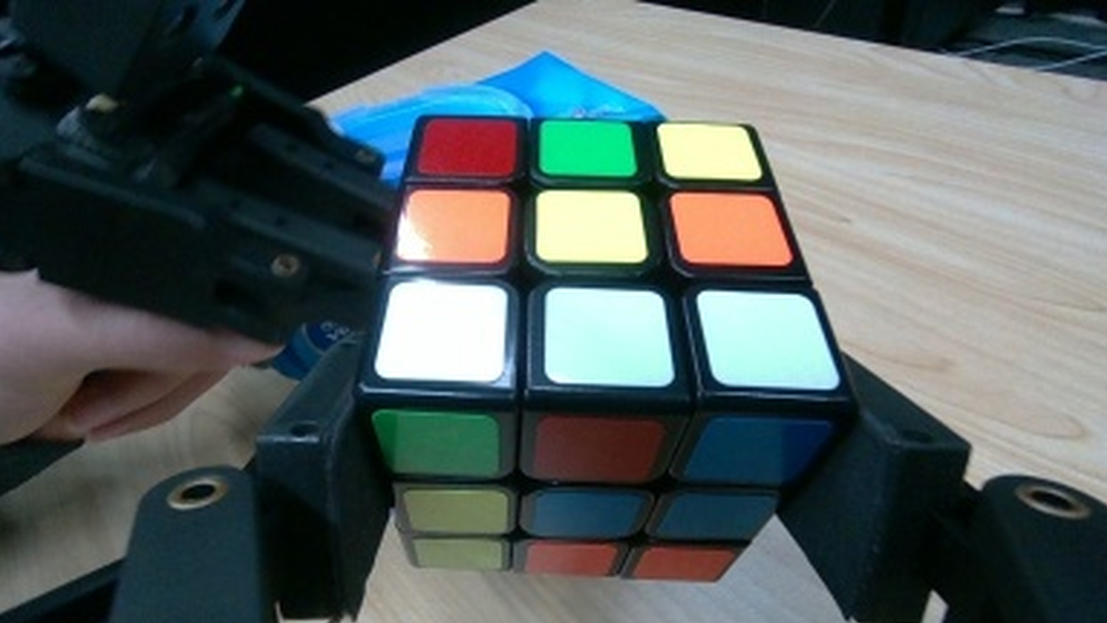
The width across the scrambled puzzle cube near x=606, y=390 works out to 0.054 m.
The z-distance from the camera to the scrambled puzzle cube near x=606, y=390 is 0.069 m.
